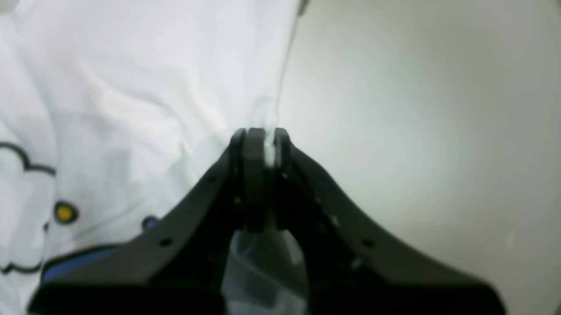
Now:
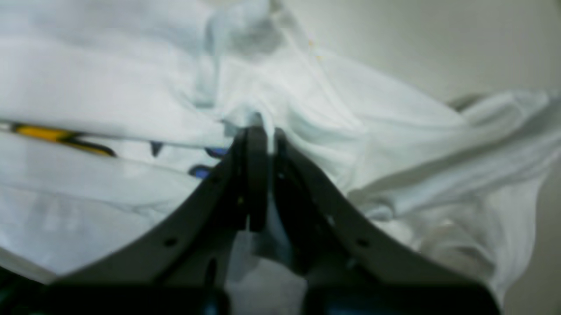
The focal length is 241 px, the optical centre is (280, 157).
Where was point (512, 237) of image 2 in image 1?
out of view
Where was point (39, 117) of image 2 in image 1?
out of view
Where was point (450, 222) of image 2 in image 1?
out of view
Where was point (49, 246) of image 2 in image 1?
out of view
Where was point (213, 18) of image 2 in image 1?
out of view
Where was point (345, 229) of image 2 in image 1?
on the gripper
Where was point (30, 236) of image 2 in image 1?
out of view
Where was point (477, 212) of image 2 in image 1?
out of view
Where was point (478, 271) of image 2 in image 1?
out of view
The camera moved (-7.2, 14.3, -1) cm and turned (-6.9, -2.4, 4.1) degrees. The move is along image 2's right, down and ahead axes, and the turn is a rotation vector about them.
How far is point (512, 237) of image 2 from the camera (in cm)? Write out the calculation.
Match in image 1: out of view, so can't triangulate
Depth ≈ 14.2 cm
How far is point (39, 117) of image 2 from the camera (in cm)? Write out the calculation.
Match in image 1: out of view, so can't triangulate
Depth ≈ 12.1 cm
